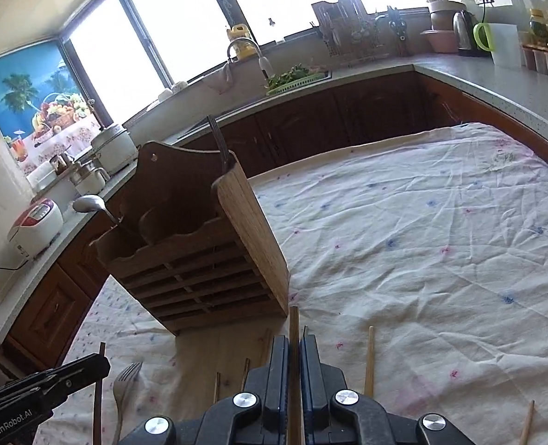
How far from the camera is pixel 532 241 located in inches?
7.50

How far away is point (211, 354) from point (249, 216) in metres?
0.138

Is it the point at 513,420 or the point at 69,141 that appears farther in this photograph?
the point at 69,141

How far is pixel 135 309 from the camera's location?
0.371 metres

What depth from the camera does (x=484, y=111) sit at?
477 mm

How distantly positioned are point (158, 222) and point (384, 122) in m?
1.126

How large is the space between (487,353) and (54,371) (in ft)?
0.996

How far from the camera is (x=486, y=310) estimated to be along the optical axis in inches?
6.66

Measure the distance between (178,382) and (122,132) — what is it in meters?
1.856

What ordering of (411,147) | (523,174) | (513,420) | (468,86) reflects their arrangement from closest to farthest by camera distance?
(513,420) → (523,174) → (411,147) → (468,86)

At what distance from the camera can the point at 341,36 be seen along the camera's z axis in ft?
3.961

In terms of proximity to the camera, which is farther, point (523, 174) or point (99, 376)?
point (523, 174)

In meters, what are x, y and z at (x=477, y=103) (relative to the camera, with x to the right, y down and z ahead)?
(0.458, -0.303, 0.499)

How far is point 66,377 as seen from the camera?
133 millimetres

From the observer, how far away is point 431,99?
2.863 ft

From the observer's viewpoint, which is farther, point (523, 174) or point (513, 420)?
point (523, 174)

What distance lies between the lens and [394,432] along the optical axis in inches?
2.10

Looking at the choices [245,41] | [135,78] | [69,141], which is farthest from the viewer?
[135,78]

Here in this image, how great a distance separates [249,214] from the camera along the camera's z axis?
0.770 ft

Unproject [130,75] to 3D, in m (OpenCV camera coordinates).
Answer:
(-1.124, -1.202, 1.835)

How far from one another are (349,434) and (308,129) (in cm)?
123.6

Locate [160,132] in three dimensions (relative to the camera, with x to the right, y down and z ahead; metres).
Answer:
(-0.813, -0.674, 1.892)

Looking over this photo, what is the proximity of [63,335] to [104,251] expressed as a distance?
948 mm
